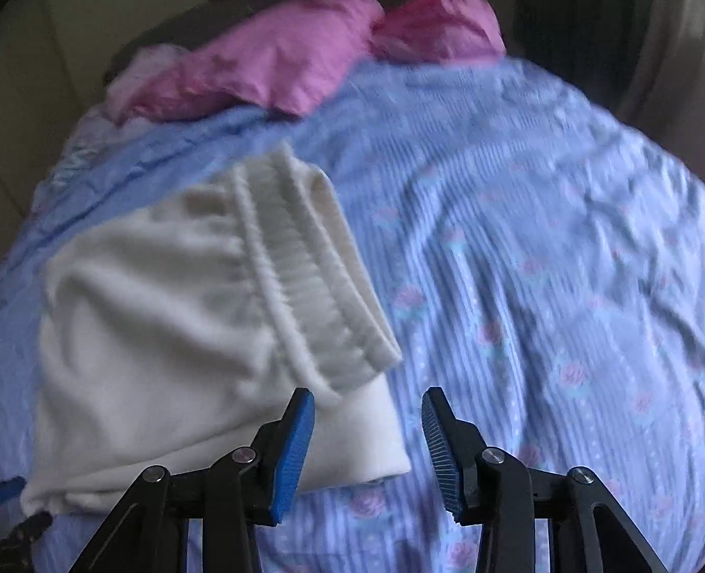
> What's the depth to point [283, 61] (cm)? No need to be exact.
40 cm
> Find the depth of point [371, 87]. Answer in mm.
432 mm
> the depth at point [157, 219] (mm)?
203 mm
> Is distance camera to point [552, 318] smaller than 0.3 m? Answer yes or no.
Yes
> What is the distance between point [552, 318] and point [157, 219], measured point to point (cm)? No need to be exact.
30 cm
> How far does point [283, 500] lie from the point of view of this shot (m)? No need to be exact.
0.06 m
